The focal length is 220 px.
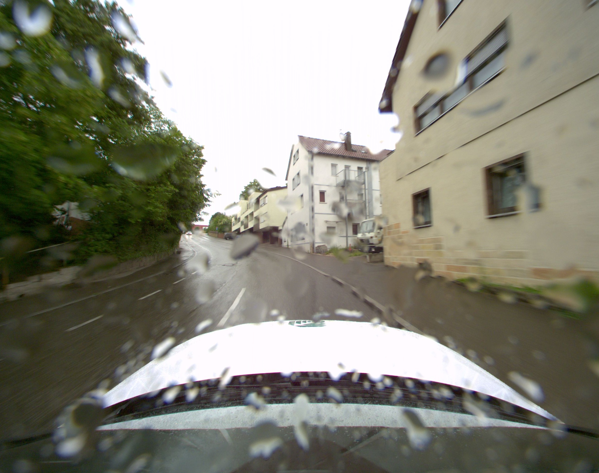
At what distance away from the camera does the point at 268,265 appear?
489 inches

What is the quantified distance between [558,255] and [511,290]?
3.35ft

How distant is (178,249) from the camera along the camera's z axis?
2483 centimetres

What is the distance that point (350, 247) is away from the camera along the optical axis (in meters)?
17.4

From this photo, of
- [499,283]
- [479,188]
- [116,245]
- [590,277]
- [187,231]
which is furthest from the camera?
[187,231]

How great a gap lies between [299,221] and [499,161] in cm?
1759

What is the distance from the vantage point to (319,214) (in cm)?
1968

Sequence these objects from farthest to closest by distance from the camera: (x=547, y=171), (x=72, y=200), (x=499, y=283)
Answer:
(x=72, y=200)
(x=499, y=283)
(x=547, y=171)

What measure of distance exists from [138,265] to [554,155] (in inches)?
606

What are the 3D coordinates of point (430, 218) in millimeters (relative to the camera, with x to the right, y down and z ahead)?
(4060, -527, 7157)

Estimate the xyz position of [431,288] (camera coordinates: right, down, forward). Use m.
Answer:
(3.49, 1.43, 6.14)

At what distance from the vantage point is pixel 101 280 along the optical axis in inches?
329

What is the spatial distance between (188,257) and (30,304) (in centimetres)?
1273

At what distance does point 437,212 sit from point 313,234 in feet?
42.1

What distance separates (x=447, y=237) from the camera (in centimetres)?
657

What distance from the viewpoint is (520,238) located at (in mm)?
4741

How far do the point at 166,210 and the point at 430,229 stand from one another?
12111mm

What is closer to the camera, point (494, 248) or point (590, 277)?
point (590, 277)

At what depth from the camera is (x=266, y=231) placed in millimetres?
41697

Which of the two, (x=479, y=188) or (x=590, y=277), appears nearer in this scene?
(x=590, y=277)

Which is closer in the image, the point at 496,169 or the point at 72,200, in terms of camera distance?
the point at 496,169

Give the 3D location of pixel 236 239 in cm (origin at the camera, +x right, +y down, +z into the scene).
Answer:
(-1518, 97, 5066)

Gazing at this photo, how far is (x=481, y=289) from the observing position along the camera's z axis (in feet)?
17.2
